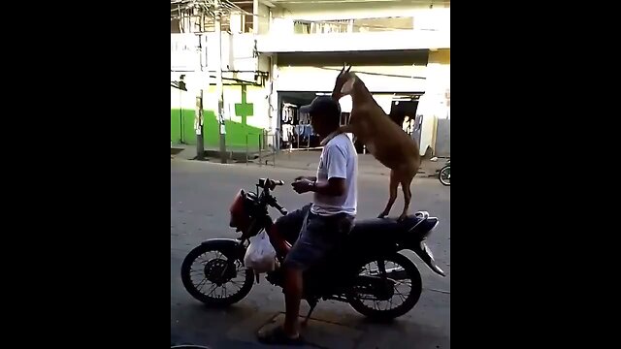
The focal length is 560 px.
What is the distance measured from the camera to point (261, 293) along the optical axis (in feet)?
8.50

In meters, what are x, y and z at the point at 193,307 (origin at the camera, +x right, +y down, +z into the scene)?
(-0.55, 0.63, 2.62)

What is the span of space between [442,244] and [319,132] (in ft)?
2.72

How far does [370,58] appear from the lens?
4051 mm

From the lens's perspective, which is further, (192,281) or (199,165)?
(199,165)

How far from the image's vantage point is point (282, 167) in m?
2.91

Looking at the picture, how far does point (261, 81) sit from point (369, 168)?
13.6ft

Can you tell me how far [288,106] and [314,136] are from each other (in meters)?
1.24

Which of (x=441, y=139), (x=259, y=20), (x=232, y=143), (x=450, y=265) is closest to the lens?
(x=450, y=265)

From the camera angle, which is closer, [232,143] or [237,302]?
[237,302]

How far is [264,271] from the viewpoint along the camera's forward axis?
2406mm

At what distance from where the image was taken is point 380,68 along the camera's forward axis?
3.59 m

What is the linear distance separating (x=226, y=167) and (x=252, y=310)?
1747mm

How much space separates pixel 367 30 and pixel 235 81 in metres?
1.63

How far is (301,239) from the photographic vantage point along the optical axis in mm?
2312

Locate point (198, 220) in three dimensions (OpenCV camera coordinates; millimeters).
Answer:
(-749, 308, 3723)

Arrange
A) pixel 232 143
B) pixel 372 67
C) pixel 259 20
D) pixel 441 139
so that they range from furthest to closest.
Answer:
pixel 259 20 → pixel 232 143 → pixel 372 67 → pixel 441 139

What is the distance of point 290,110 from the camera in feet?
10.7

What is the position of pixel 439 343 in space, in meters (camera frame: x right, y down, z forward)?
(0.55, 0.72, 2.36)

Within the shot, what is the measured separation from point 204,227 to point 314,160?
153cm

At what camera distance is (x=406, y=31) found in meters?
6.55

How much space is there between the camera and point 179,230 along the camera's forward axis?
3717 millimetres

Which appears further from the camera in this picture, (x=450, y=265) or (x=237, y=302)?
(x=237, y=302)
